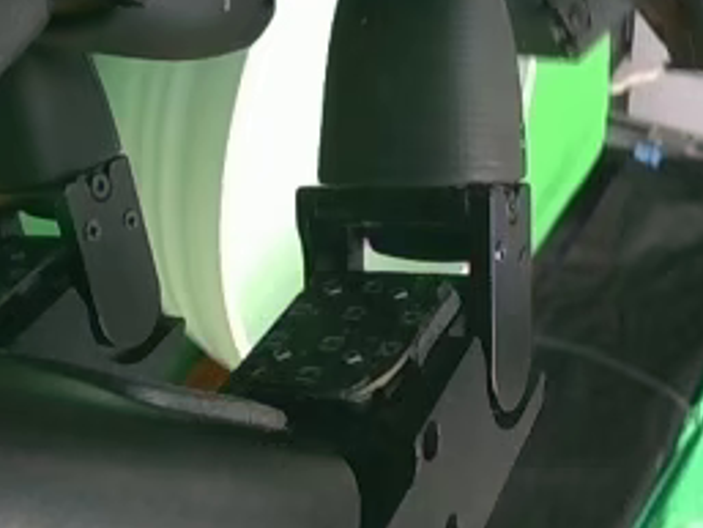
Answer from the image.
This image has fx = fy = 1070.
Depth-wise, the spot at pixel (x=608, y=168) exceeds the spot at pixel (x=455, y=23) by 1173 millimetres.
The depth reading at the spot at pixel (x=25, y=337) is 111 millimetres.
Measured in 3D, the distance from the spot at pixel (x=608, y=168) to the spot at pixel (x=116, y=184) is 1217 millimetres.
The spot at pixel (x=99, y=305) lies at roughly 118 millimetres from the camera.
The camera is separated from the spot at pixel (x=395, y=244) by 112 millimetres.
